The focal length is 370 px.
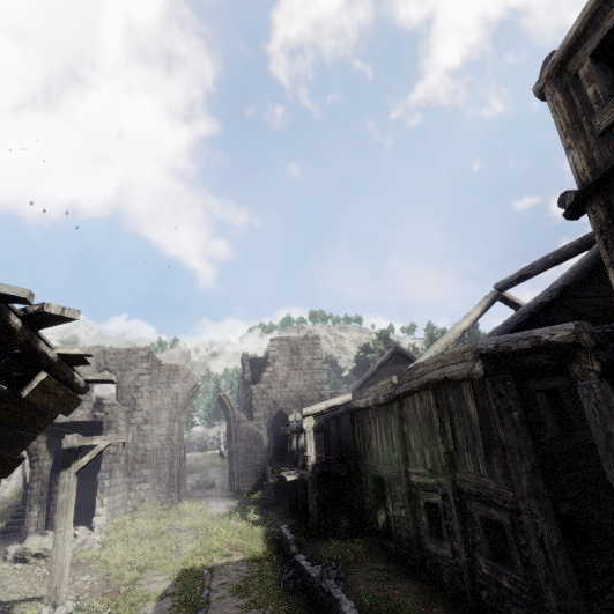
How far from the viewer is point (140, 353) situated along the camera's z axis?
2598 centimetres

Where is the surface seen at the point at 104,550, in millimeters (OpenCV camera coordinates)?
(-8419, 10167, 14589)

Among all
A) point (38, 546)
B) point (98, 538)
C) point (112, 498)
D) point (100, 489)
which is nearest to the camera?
point (38, 546)

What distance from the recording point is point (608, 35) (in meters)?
6.23

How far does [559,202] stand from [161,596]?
13566 millimetres

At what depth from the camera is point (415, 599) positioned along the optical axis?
8967 millimetres

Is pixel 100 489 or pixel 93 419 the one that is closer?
pixel 100 489

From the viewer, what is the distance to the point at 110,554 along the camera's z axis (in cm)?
1408

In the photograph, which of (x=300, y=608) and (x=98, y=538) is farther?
(x=98, y=538)

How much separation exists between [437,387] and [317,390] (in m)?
19.5

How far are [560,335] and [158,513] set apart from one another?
2218cm

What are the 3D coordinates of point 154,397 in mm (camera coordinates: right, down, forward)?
(-10742, 6397, 25318)

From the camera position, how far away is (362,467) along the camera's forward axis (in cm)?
1509

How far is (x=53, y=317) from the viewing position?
4.71 m

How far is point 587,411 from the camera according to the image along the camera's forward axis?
572cm

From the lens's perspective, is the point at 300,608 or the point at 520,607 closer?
the point at 520,607

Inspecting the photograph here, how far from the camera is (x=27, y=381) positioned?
230 inches

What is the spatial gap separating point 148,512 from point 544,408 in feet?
72.9

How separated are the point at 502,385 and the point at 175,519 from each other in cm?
1799

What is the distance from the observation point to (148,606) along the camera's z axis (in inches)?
372

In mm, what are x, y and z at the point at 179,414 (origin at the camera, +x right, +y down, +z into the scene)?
(-8957, 7614, 25317)

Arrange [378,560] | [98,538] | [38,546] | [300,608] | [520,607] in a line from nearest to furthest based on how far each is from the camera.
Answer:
[520,607] → [300,608] → [378,560] → [38,546] → [98,538]

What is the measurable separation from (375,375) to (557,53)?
57.7ft
